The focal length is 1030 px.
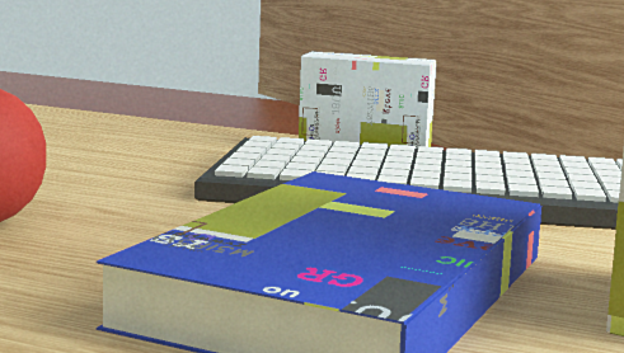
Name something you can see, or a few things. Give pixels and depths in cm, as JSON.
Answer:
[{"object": "box", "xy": [366, 99], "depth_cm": 72.5}, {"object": "book", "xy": [325, 278], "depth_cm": 38.9}]

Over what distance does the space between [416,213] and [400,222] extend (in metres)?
0.02

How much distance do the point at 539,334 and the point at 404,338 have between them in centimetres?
9.0

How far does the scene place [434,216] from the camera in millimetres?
481

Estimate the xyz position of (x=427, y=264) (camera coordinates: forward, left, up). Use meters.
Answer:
(0.409, -0.046, -0.035)

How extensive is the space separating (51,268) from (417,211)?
170 mm

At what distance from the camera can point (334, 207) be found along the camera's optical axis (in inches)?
19.33

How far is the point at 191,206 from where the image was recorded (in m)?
0.59

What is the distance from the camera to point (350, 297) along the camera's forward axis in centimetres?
37.0

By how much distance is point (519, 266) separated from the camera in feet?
1.58

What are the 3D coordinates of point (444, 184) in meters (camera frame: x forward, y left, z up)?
(0.591, -0.076, -0.005)

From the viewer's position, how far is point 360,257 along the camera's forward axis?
1.367 ft

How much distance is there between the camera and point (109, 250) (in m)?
0.51

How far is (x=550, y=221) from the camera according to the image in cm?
57.5
